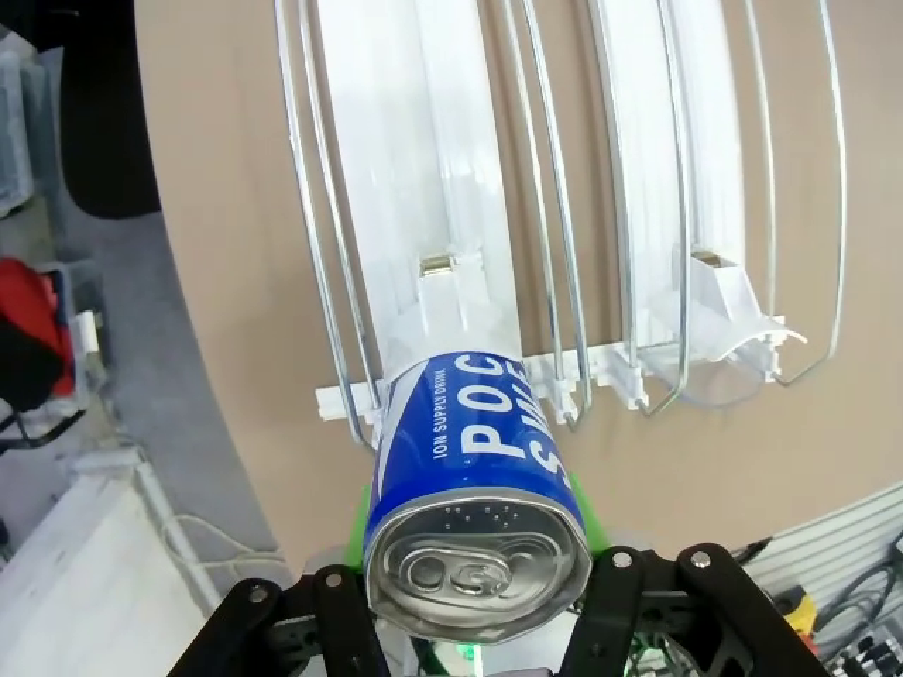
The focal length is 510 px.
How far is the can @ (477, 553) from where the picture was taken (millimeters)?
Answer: 105
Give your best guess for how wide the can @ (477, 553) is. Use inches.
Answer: 1.8
